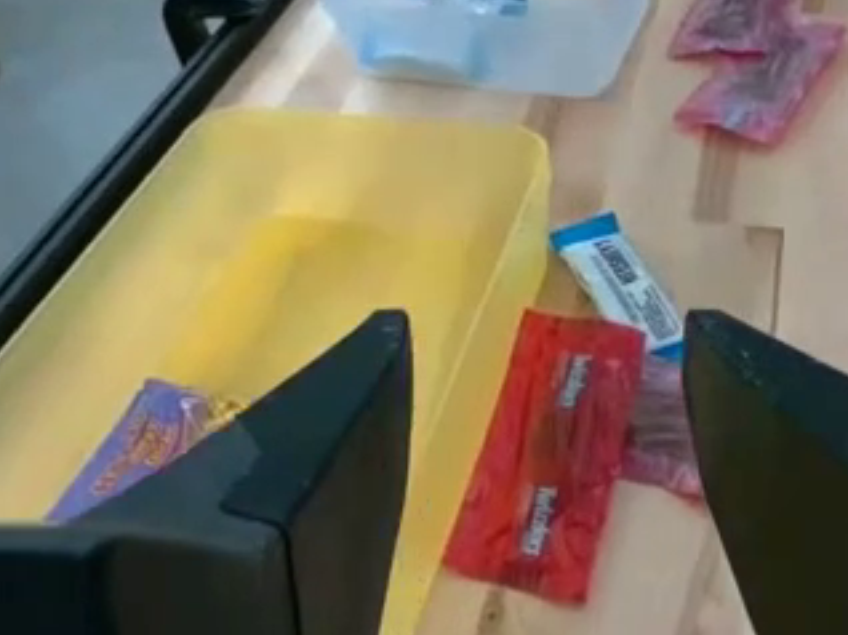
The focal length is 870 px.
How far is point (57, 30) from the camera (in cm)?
260.0
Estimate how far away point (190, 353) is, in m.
0.406
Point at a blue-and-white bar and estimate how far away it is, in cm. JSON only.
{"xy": [620, 284], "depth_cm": 37.8}
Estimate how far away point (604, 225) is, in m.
0.408
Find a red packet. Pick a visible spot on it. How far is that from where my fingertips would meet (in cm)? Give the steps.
Where the fingertips would meet: pixel (551, 346), depth ≈ 11.0 cm
Red packet: pixel (542, 454), depth ≈ 32.4 cm
Ahead = object depth − fingertip depth = 32.4 − 11.0 = 21.4 cm
Right of the fingertips ≈ 1.6 cm
Down from the fingertips ≈ 7.8 cm
Total distance = √(ahead² + right² + down²) = √(21.4² + 1.6² + 7.8²) = 22.8 cm
